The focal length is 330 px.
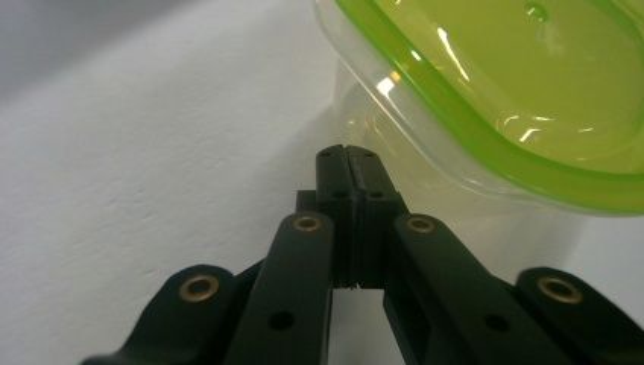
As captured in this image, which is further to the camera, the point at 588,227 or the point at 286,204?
the point at 588,227

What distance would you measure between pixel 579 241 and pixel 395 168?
77mm

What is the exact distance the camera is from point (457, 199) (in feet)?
0.441

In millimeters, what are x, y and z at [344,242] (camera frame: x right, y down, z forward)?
(6, 15, 86)

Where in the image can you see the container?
(486,98)

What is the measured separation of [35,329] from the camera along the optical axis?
0.300ft

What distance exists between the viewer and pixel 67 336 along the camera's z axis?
9.2 cm

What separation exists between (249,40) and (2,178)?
99 mm

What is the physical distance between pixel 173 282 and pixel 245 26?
0.393 ft

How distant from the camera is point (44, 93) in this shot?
0.382 ft

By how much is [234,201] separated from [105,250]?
4.2cm

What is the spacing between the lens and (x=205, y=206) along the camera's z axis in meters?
0.112

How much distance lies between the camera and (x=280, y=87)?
0.136 metres

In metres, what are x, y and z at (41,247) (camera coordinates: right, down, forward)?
(-0.084, 0.019, 0.098)

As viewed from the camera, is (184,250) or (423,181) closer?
(184,250)

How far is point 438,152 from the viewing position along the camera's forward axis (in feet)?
0.420

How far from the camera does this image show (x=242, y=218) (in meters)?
0.112
